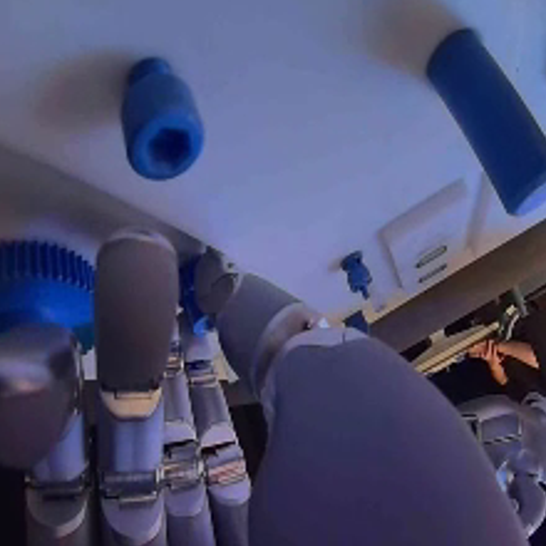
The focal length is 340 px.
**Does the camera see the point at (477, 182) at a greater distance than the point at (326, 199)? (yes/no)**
Yes

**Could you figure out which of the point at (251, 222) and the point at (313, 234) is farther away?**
The point at (313, 234)

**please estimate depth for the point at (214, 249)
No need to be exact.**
12 centimetres

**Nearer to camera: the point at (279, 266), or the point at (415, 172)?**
The point at (415, 172)

